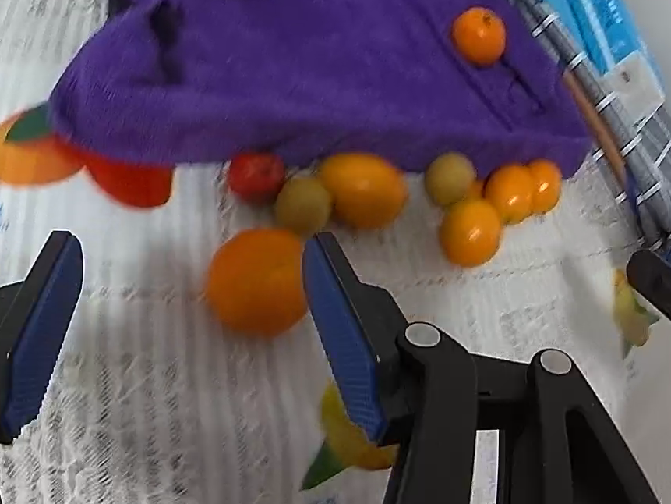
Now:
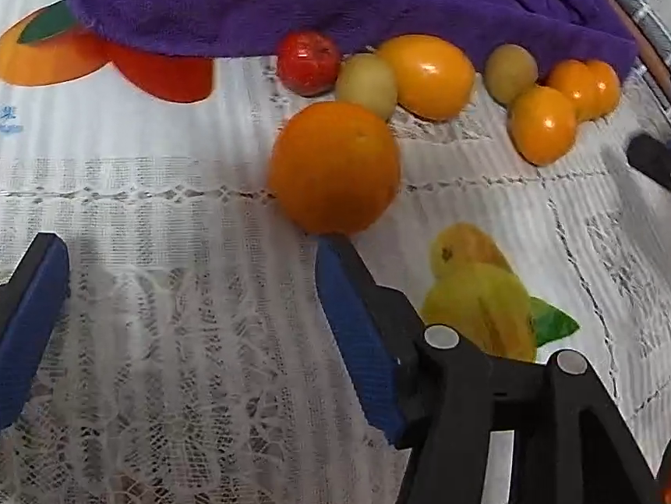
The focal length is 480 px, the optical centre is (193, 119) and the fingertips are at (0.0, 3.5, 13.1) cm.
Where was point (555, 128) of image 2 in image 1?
[480, 236]
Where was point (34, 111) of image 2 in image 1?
[18, 210]
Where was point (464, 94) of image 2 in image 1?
[397, 206]
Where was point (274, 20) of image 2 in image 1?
[228, 140]
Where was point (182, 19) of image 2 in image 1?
[147, 138]
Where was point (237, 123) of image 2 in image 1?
[187, 229]
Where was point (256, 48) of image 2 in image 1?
[211, 159]
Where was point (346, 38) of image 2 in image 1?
[293, 155]
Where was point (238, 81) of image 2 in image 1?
[192, 188]
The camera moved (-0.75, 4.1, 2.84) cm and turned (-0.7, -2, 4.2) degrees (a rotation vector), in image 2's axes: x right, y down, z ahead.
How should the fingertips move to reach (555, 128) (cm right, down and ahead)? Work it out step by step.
In image 1: (480, 236)
Lens distortion: too large to triangulate
Estimated depth ≈ 16.0 cm
Right of the camera ≈ 15.3 cm
Down from the camera ≈ 0.4 cm
Offset = (right, down, depth) − fingertips = (15.3, 0.4, 16.0) − (0.0, 3.5, 13.1) = (15.3, -3.1, 2.9) cm
Between the fingers? no
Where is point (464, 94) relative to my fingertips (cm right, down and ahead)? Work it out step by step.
In image 1: (397, 206)
Lens distortion: too large to triangulate
Estimated depth ≈ 16.6 cm
Right of the camera ≈ 10.6 cm
Down from the camera ≈ -1.0 cm
Offset = (right, down, depth) − fingertips = (10.6, -1.0, 16.6) − (0.0, 3.5, 13.1) = (10.6, -4.5, 3.5) cm
Between the fingers? no
